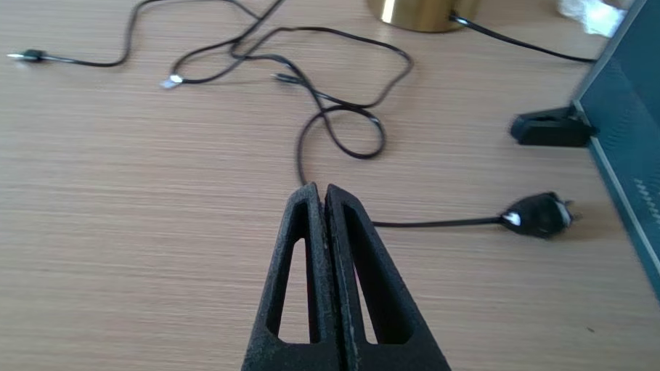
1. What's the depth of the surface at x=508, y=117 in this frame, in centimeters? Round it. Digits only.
42
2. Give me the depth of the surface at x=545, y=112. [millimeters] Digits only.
402
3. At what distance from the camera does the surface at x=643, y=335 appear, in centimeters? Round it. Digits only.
30
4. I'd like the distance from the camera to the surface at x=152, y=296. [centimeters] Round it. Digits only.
28
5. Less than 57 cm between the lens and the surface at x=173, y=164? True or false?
True
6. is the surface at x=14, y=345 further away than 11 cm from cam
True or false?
True
